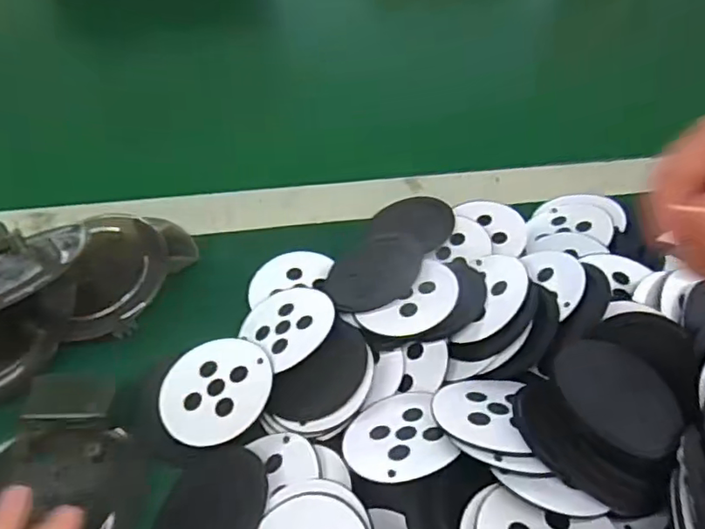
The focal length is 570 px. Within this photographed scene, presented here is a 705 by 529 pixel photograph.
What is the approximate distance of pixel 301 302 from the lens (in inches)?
13.83

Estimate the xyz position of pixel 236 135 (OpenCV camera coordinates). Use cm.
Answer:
(-19.6, -21.9, 98.5)

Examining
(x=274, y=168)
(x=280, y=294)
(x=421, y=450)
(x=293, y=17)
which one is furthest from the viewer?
(x=274, y=168)

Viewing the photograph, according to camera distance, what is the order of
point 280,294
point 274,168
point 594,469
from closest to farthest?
point 594,469 < point 280,294 < point 274,168

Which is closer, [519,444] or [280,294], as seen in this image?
[519,444]

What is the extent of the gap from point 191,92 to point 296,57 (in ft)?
0.58

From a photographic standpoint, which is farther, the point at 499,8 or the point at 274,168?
the point at 274,168

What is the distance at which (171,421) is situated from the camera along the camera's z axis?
31.3cm

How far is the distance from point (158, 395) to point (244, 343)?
0.174ft

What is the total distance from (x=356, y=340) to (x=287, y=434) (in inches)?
2.44

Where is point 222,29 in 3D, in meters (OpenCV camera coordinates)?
(-0.194, -0.355, 0.877)

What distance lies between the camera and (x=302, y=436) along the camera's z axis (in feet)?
0.98

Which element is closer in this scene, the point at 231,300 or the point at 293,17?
the point at 231,300

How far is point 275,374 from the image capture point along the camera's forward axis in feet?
1.04

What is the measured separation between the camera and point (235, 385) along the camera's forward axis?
1.044 ft

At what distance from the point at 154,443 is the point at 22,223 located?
202mm

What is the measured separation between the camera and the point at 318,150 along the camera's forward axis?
1012 mm

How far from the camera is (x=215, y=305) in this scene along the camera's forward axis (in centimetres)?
36.5

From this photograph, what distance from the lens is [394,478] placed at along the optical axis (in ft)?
0.83

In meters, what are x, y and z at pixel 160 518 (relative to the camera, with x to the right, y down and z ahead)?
(-0.095, 0.126, 0.290)

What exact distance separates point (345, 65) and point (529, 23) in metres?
0.30

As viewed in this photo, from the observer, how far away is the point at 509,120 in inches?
38.63

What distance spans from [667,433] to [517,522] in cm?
8.1
